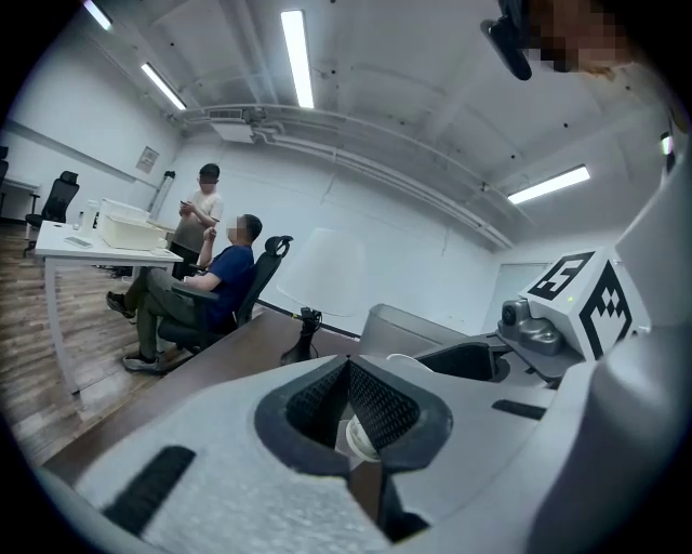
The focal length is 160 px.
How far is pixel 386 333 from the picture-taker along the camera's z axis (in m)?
0.24

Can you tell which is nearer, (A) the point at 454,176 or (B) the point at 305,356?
(B) the point at 305,356

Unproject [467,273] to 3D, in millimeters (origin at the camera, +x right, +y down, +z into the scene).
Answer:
(2455, -46, 2817)

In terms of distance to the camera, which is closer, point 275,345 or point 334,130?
point 275,345

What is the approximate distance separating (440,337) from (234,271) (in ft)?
3.40

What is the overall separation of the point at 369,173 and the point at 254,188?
2.09 m

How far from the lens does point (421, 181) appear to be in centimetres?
256.1

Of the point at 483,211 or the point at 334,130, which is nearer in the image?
the point at 334,130

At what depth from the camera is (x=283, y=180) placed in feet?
8.68

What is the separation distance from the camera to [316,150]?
2229 mm

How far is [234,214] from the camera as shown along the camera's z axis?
2.58 metres

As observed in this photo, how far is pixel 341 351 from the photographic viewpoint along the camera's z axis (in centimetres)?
57.5

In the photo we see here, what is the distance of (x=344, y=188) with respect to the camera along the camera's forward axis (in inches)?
107.30

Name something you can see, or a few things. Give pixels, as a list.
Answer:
- desk [119, 253]

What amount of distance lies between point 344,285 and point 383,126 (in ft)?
10.88

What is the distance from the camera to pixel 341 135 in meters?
2.46

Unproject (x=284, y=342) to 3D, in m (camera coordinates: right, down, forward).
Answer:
(-0.195, 0.218, 0.491)

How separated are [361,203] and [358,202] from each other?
0.06 meters
